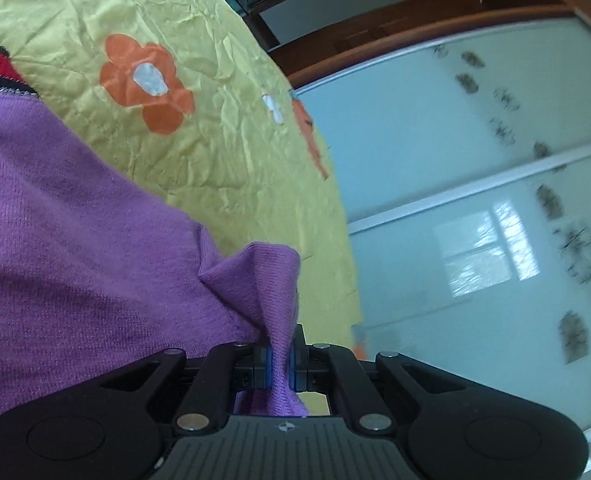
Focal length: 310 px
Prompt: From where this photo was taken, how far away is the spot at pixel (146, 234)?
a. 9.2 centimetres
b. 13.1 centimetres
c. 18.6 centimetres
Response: b.

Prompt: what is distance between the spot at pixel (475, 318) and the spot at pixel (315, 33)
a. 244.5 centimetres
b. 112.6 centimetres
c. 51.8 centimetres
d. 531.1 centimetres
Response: a.

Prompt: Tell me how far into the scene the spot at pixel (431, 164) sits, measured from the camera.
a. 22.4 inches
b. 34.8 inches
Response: b.

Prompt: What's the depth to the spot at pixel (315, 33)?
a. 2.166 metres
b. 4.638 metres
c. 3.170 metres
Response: a.

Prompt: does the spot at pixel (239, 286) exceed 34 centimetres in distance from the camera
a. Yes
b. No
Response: b.

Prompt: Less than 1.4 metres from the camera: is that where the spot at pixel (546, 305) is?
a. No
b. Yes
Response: b.

